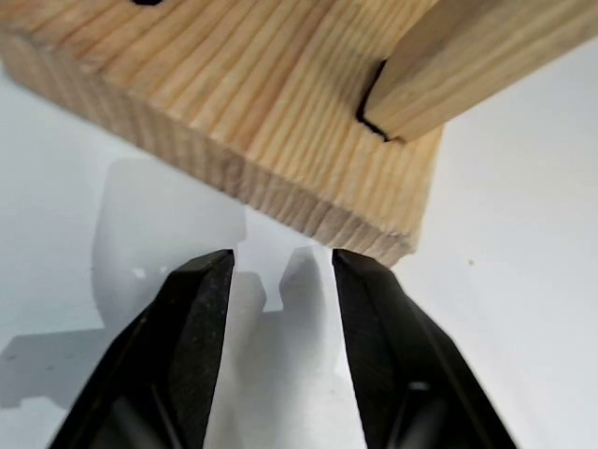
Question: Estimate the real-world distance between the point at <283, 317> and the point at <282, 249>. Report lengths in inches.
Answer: 1.1 inches

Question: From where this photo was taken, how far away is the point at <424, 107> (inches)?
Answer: 3.7 inches

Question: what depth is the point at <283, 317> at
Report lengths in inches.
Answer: 4.2 inches

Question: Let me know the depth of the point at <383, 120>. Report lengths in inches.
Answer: 4.2 inches

